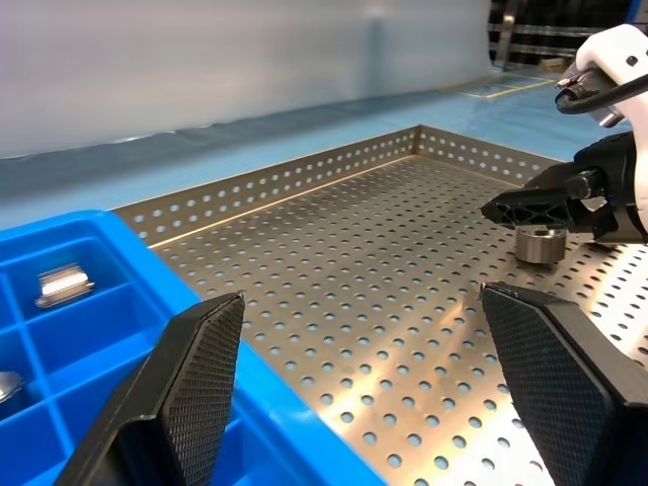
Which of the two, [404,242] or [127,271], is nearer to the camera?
[127,271]

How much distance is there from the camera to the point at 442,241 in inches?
14.06

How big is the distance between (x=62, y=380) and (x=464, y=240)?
1.032ft

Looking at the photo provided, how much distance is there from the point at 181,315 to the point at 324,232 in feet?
0.925

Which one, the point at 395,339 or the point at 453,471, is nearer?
the point at 453,471

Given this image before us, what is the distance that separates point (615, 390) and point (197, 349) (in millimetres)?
69

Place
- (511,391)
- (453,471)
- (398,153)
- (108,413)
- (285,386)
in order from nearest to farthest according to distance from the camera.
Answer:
(108,413) < (511,391) < (285,386) < (453,471) < (398,153)

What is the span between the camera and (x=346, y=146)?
47.0 cm

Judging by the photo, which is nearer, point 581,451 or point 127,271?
point 581,451

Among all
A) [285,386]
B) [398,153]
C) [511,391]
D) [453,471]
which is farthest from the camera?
[398,153]

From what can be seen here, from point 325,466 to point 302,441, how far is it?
0.033 ft

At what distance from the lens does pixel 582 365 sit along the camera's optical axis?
67mm

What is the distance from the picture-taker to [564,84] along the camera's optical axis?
242 millimetres

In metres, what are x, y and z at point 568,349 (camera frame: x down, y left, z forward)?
(0.018, -0.043, 0.070)

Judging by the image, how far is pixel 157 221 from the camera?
13.52 inches

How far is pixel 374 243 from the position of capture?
35.1cm

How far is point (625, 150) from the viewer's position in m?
0.227

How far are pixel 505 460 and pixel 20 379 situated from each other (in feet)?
0.772

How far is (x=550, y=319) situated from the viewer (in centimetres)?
7.8

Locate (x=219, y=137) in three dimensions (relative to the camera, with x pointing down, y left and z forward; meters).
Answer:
(-0.176, 0.169, 0.635)

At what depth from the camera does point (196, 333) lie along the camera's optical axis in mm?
78

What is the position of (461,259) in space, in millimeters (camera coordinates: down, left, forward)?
(11, -114, 333)

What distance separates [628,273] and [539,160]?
6.90 inches
